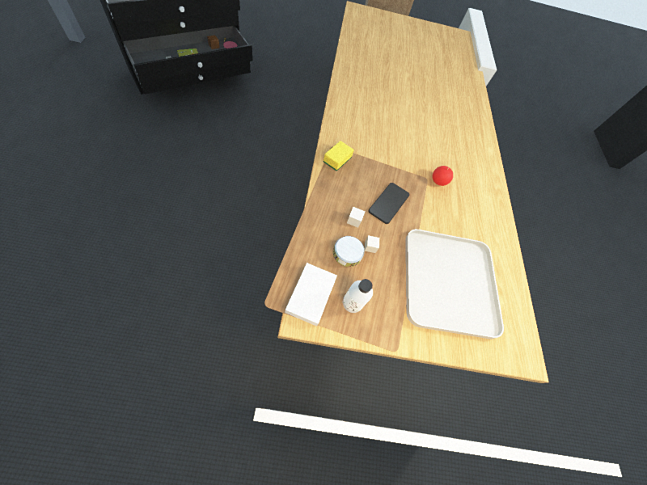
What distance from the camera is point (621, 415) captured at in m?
1.550

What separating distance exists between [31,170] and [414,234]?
2.102 meters

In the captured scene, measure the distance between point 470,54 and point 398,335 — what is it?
1.489 metres

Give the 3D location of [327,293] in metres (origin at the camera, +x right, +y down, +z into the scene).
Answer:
(0.009, 0.131, 0.778)

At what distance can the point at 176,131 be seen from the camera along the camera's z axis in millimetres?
2003

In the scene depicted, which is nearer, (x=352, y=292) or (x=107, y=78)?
(x=352, y=292)

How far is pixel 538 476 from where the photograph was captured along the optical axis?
1363 millimetres

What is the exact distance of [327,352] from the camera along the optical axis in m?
1.480

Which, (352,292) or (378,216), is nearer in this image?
(352,292)

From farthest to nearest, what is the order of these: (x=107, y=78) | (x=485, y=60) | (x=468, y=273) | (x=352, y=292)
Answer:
(x=107, y=78)
(x=485, y=60)
(x=468, y=273)
(x=352, y=292)

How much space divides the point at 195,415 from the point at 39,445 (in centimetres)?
55.8

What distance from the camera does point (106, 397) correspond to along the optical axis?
1.263 metres

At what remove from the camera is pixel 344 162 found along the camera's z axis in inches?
40.44

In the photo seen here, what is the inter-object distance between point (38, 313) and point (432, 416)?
1855mm

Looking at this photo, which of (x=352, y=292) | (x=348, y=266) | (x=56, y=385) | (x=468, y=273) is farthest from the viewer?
(x=56, y=385)

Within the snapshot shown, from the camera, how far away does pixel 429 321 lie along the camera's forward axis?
0.810m

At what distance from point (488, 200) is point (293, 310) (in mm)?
783

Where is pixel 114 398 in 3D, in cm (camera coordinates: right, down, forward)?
(-86.8, 64.6, 126.6)

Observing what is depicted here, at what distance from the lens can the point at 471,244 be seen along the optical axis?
3.126ft

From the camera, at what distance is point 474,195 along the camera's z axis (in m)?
1.062

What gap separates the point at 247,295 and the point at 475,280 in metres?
1.074

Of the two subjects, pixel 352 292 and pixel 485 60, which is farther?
pixel 485 60

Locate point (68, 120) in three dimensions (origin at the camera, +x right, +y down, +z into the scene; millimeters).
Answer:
(-1599, -763, 1910)
